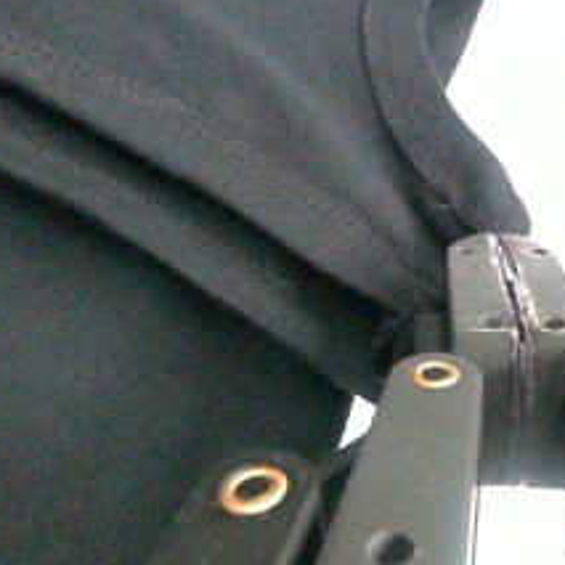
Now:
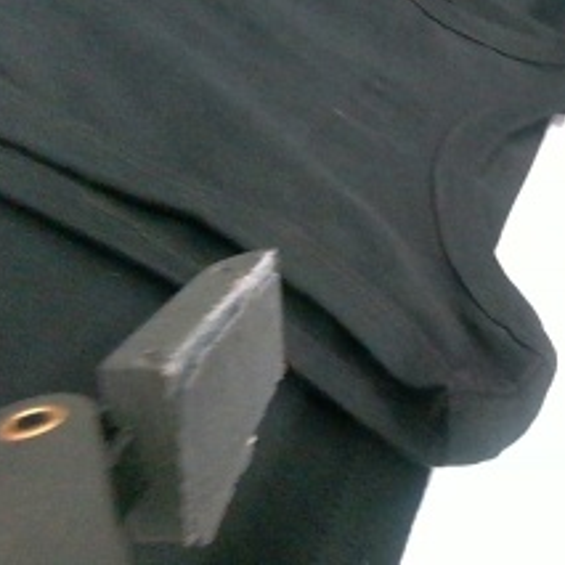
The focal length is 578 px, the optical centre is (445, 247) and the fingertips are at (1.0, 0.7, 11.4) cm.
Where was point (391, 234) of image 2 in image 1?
[306, 97]
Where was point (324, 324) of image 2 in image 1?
[214, 214]
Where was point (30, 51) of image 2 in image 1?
out of view
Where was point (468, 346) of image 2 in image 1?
[415, 231]
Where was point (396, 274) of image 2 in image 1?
[315, 146]
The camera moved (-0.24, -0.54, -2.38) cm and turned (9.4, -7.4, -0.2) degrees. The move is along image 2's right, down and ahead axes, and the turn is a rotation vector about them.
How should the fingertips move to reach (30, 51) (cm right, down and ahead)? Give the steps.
Same point in image 1: out of view, so can't triangulate
Estimated depth ≈ 16.0 cm
Right of the camera = (x − centre x) × depth / focal length = (30 − 445) × 16.0 / 578 = -11.5 cm
Down from the camera = (y − centre y) × depth / focal length = (51 − 247) × 16.0 / 578 = -5.4 cm
Offset = (right, down, depth) − fingertips = (-11.5, -5.4, 16.0) − (1.0, 0.7, 11.4) = (-12.5, -6.1, 4.6) cm
Between the fingers? no
